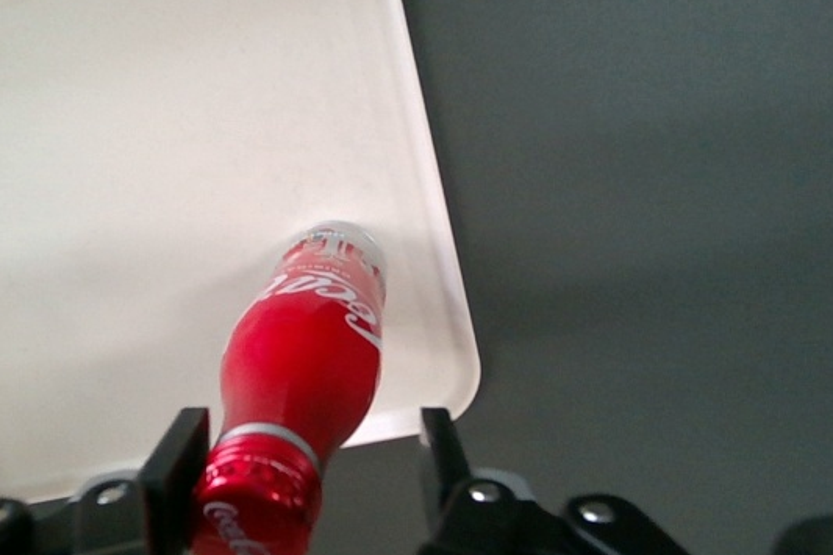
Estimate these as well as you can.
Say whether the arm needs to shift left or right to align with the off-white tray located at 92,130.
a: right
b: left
b
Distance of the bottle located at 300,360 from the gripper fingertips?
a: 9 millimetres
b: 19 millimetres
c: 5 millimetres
b
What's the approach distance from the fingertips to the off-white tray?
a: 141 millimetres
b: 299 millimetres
a
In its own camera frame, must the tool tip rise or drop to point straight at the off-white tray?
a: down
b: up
b
